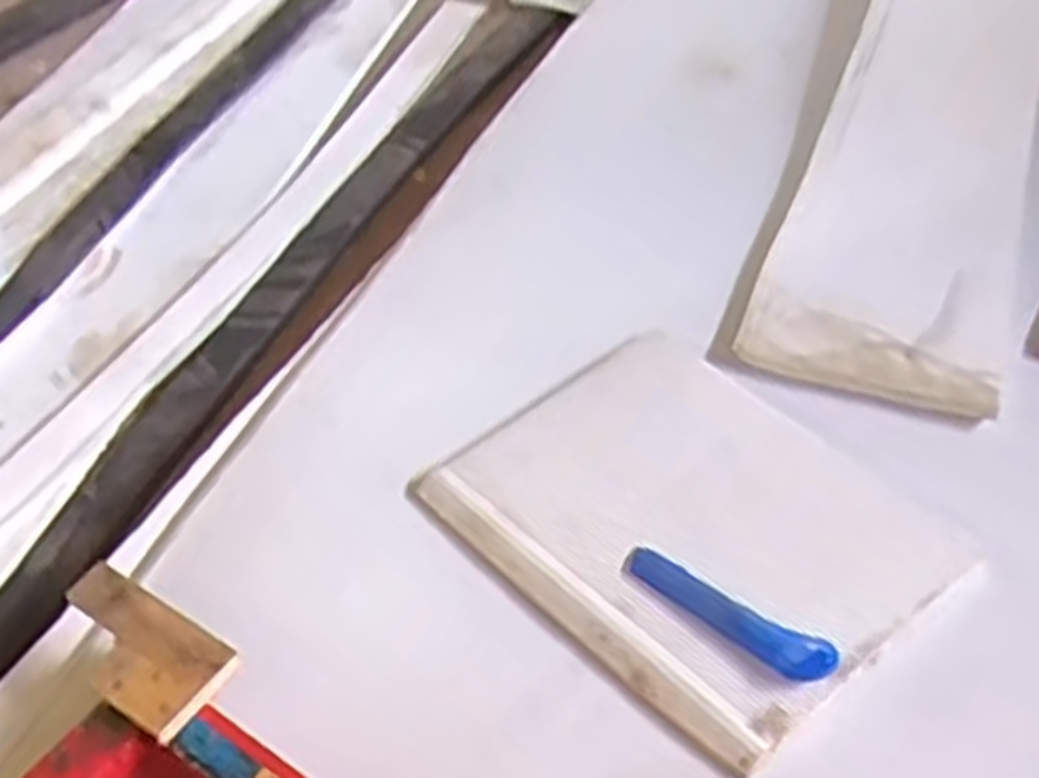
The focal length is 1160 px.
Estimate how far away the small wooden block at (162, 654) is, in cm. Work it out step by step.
Endpoints: (67, 594), (214, 695)
Physical size ≈ 10.4 cm
Apparent size = √((214 - 67)² + (695 - 594)²) = 178 px
Depth = focal length · physical size / apparent size = 1160 · 10.4 / 178 = 67.8 cm
